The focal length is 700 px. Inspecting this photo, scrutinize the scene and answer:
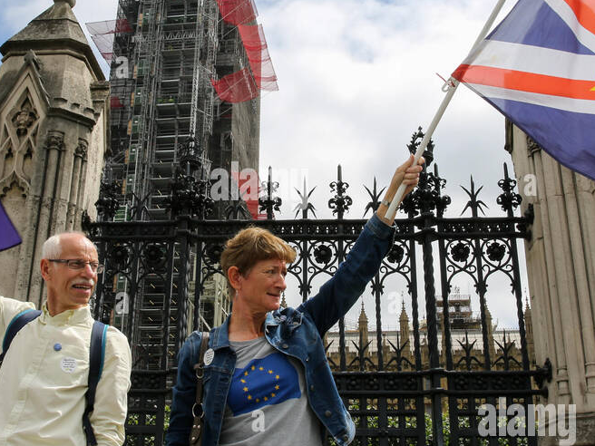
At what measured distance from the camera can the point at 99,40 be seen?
41127 millimetres

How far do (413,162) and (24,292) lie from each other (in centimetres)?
502

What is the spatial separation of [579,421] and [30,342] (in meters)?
5.04

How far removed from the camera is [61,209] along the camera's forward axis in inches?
286

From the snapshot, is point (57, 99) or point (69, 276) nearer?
point (69, 276)

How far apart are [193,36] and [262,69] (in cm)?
479

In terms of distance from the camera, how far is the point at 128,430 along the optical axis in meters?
6.63

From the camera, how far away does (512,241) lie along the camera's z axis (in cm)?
728

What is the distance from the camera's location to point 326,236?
7472mm

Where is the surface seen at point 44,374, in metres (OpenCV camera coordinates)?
(-1.03, 0.62, 2.82)

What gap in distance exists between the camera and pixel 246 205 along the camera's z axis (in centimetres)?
778

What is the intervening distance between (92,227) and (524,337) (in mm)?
4551

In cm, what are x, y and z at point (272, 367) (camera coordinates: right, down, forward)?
(-10, 57, 277)

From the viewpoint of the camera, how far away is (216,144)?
146 ft

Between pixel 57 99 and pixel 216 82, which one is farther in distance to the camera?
pixel 216 82

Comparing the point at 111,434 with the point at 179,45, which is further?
the point at 179,45

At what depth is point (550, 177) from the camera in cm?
716

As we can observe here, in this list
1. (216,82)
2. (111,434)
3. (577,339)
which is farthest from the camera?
(216,82)

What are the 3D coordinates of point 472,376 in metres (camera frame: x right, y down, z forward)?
(1.62, 1.44, 6.66)

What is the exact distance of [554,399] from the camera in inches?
262

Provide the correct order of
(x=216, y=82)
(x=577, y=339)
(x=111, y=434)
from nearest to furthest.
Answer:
(x=111, y=434), (x=577, y=339), (x=216, y=82)

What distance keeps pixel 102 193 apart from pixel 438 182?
3692 mm

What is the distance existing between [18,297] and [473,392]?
4.43m
